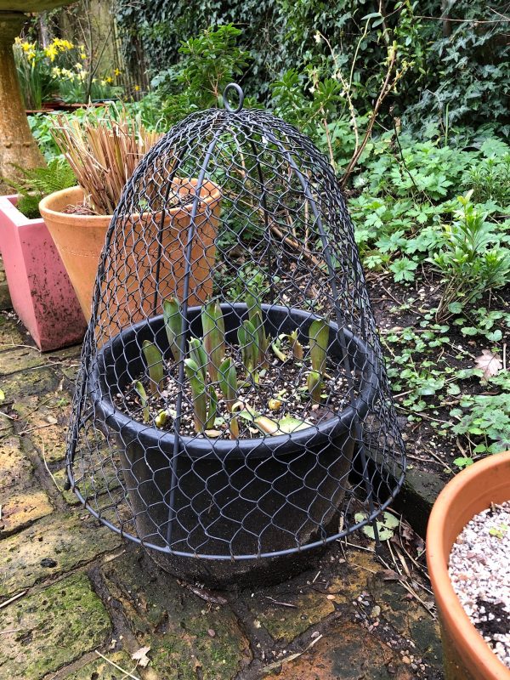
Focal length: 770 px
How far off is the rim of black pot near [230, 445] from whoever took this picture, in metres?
Looks like 0.924 m.
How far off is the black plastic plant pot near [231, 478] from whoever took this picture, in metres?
Looks like 0.960 m.
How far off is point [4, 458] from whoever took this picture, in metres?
Looks like 1.324 m.
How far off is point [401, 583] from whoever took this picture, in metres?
Looks like 1.076 m.
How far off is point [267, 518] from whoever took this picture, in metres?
Looks like 0.992 m.
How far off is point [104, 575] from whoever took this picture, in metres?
Looks like 1.096 m.
